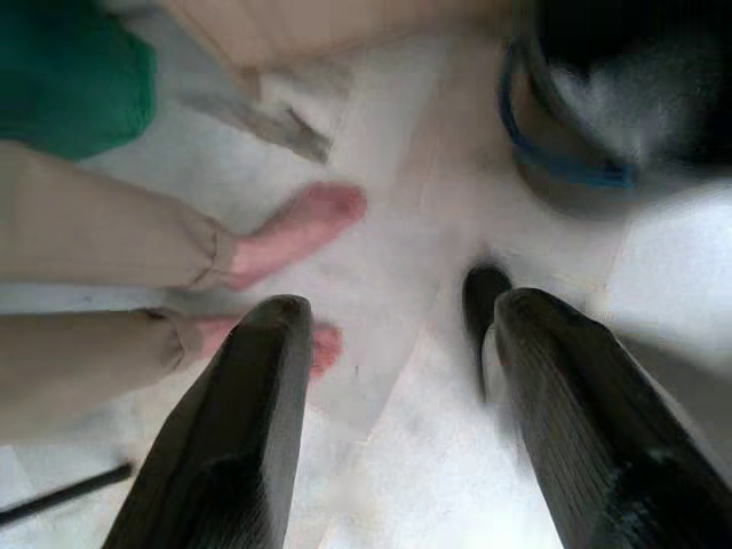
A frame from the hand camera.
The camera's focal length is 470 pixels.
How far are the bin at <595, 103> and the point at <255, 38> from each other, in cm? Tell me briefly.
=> 43.6 cm or so.
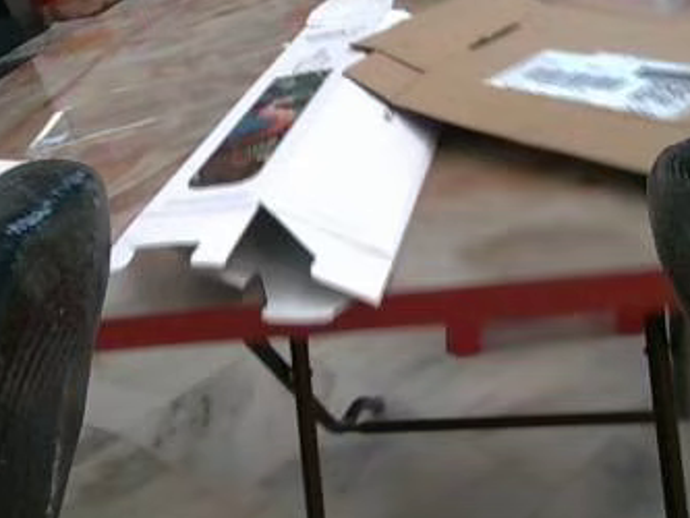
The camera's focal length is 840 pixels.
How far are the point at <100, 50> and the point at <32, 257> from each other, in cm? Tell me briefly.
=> 81.5 cm or so.
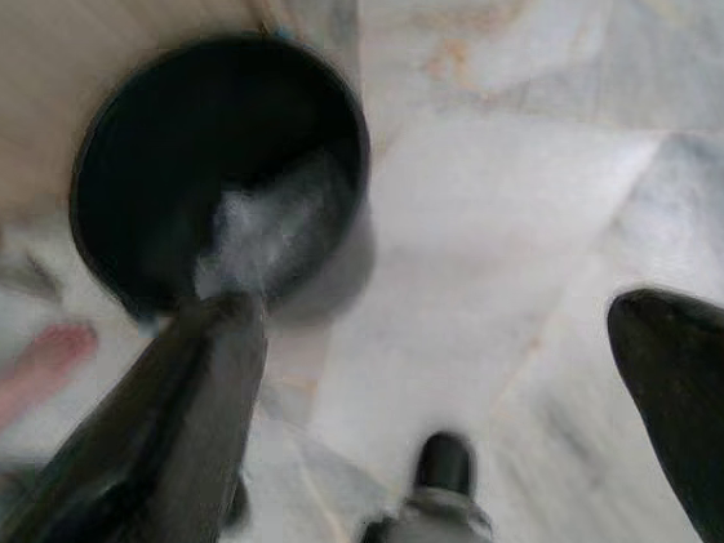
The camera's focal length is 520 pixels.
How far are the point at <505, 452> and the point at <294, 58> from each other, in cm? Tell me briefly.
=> 49.5 cm or so.
